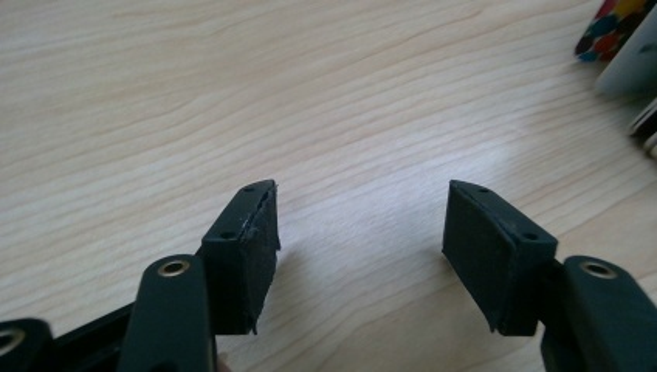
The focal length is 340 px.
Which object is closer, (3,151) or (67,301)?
(67,301)

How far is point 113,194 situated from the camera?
13.1 centimetres

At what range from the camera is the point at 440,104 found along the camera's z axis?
5.71 inches

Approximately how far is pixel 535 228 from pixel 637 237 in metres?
0.073

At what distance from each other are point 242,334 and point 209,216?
6.1cm

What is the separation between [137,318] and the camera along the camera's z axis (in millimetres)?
53

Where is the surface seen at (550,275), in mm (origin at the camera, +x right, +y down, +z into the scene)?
(43, 17, 65)

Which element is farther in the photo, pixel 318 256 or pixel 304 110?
pixel 304 110

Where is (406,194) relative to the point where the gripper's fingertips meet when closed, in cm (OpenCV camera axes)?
(1.9, -0.4, 0.9)

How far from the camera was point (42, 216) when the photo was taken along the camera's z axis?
0.128m

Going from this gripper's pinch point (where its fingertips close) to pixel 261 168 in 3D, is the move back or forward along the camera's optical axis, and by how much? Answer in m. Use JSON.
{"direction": "forward", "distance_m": 0.020}

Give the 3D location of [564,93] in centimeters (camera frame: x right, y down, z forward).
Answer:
(10.2, -4.0, 14.4)

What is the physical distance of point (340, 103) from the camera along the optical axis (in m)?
0.149

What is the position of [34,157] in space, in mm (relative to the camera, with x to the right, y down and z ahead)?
(-127, -13, 144)

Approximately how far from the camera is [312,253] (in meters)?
0.113

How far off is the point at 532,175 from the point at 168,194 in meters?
0.138

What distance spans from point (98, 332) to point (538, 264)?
0.083 meters

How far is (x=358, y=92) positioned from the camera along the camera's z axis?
152 millimetres

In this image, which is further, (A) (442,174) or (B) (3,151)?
(B) (3,151)

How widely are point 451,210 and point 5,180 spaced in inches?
6.86

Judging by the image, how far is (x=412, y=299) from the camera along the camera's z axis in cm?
10.3

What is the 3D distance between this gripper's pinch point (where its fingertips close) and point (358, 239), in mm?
11

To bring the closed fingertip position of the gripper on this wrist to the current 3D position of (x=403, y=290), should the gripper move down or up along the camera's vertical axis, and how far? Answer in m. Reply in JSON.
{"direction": "down", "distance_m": 0.025}

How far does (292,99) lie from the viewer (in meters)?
0.153
